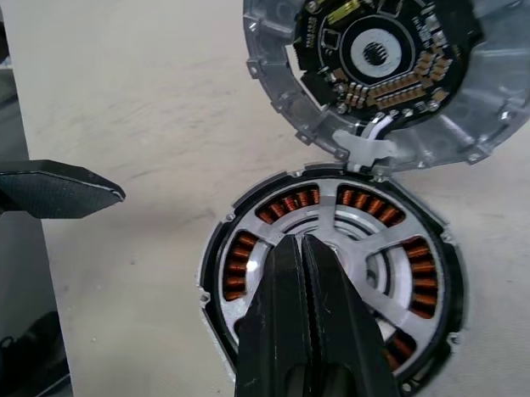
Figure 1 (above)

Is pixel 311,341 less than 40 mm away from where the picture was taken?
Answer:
Nope.
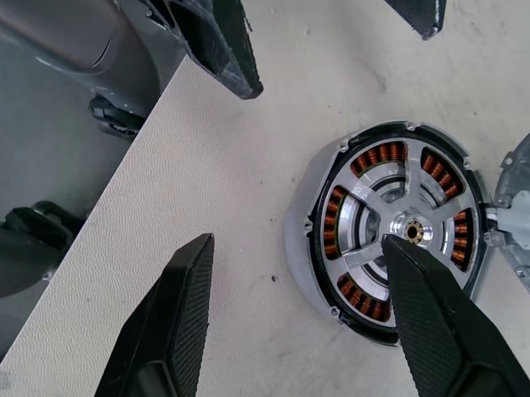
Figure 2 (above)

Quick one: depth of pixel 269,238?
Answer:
Roughly 148 mm.
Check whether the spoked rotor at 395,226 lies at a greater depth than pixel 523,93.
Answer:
Nope.
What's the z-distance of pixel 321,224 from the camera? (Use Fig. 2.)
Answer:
Depth: 125 mm.
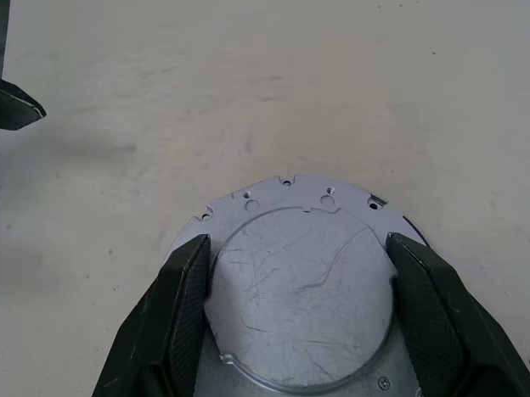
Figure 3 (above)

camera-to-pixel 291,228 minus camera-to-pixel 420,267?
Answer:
Around 22 mm deeper.
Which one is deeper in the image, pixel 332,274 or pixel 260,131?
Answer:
Probably pixel 260,131.
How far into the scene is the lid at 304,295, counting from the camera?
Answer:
I'd say 92 mm.
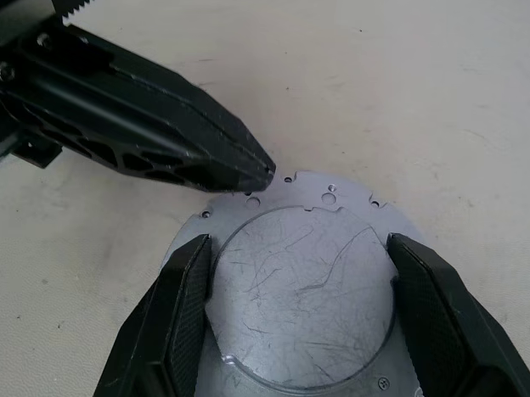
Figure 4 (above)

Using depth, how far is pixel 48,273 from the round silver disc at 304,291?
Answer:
Around 111 mm, point to point.
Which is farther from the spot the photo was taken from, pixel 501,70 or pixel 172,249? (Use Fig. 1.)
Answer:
Pixel 172,249 is further away.
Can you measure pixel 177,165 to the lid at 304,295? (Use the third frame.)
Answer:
Somewhere around 127 mm.
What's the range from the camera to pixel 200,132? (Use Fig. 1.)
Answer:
The camera is 216 mm from pixel 200,132.
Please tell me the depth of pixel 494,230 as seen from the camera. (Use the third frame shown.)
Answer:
About 142 mm.
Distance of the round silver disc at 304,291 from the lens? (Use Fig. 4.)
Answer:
Around 92 mm.
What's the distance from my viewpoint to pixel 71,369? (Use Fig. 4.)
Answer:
120 mm from the camera.
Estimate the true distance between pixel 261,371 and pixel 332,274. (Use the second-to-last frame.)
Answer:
Estimated: 32 mm.
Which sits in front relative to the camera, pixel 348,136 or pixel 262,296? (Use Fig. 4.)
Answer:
Pixel 262,296, I think.
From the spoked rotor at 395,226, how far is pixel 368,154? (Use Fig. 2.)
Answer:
About 30 mm, straight-line.
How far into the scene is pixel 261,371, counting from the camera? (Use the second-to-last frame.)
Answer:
82 mm from the camera.
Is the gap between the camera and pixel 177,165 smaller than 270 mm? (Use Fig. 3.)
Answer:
Yep.
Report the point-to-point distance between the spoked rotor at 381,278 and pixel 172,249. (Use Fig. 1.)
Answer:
104 mm
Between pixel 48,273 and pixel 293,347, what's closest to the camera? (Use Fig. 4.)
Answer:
Pixel 293,347 is closest.
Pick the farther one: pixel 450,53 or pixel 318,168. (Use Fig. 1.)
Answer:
Pixel 318,168 is the farther one.
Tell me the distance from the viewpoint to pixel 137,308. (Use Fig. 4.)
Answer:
About 73 mm from the camera.
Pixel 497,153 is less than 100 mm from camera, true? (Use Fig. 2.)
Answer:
Nope.
